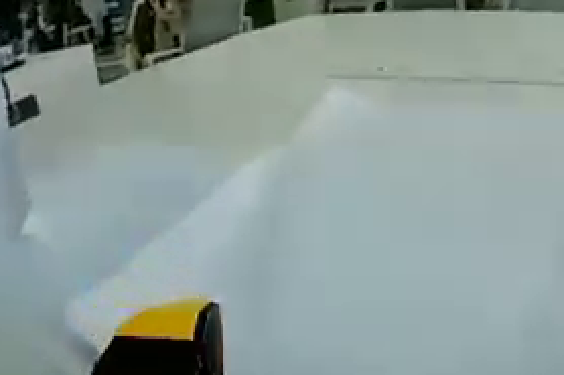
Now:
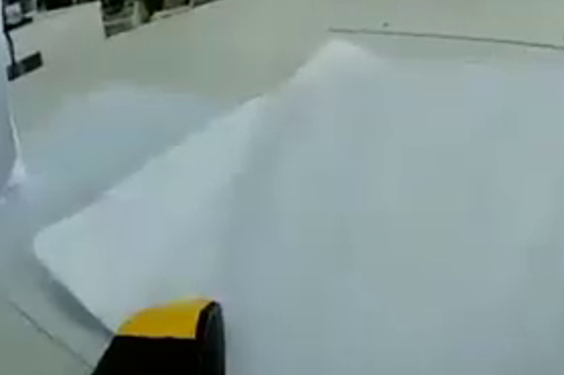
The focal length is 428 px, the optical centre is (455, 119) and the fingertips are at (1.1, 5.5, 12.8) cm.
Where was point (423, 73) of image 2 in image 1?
[419, 120]
